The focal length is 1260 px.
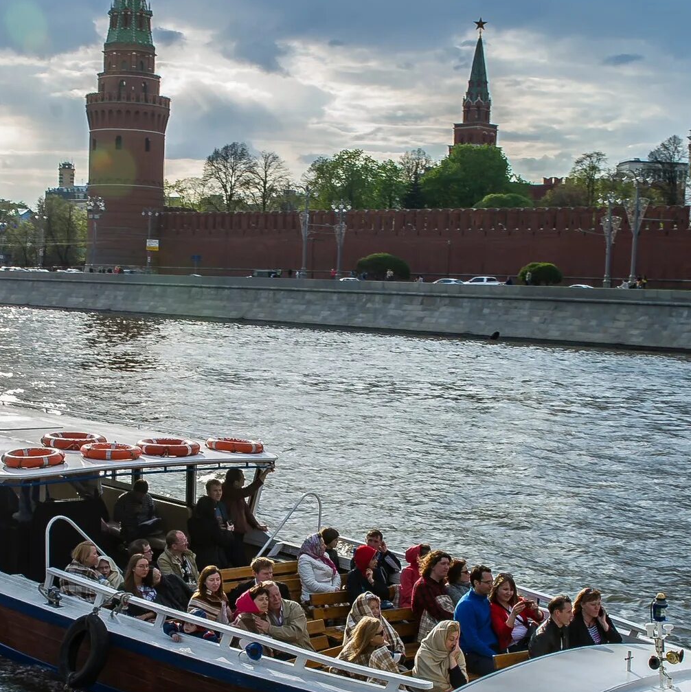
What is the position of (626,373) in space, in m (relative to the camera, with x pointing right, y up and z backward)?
(8.28, -0.79, -36.79)

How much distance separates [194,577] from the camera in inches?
389

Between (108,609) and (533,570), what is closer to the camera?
(108,609)

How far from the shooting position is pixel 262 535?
424 inches

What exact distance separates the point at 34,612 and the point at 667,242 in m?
54.5

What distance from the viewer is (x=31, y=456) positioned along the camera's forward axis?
986cm

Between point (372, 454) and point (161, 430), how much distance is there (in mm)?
4756

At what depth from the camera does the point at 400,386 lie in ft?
107

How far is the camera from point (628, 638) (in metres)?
8.41

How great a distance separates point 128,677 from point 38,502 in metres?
1.87

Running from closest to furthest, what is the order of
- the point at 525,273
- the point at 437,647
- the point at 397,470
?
the point at 437,647, the point at 397,470, the point at 525,273

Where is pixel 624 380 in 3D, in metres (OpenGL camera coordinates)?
(7.72, -0.96, -34.65)

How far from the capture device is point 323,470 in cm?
2030

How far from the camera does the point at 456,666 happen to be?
745cm

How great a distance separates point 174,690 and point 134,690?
1.50 feet

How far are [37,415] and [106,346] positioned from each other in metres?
31.3

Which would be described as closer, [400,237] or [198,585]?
[198,585]

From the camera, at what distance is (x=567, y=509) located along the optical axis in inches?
699

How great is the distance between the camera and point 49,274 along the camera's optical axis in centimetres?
7179

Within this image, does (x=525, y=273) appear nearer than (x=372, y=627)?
No

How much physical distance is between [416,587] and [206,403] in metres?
20.2

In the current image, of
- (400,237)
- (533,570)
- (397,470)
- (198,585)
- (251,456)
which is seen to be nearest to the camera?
(198,585)

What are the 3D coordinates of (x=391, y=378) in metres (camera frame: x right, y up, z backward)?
(1.27, -0.89, -34.39)
